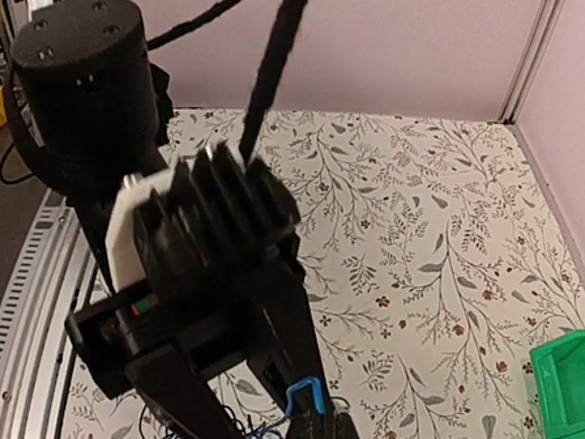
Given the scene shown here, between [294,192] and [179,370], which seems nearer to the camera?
[179,370]

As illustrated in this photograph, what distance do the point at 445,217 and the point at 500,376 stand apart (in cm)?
25.9

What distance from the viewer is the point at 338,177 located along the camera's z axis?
2.284 feet

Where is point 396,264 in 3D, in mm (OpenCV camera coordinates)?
(140, 62, 592)

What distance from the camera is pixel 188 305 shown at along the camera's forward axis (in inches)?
6.14

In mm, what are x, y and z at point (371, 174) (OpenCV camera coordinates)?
(126, -72, 702)

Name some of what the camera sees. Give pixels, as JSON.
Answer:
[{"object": "blue cable", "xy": [316, 395]}]

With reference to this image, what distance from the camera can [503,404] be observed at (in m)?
0.462

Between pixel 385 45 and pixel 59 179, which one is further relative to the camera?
pixel 385 45

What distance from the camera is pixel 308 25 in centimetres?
73.7

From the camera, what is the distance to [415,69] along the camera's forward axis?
0.798 m

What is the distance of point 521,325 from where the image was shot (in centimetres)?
53.0

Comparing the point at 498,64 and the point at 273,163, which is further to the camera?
the point at 498,64

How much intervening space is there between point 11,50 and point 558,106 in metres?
0.814

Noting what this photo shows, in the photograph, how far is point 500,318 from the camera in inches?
21.21

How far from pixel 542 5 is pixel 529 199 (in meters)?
0.367

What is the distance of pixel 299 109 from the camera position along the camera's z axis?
878 millimetres

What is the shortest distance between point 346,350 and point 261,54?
0.548 metres
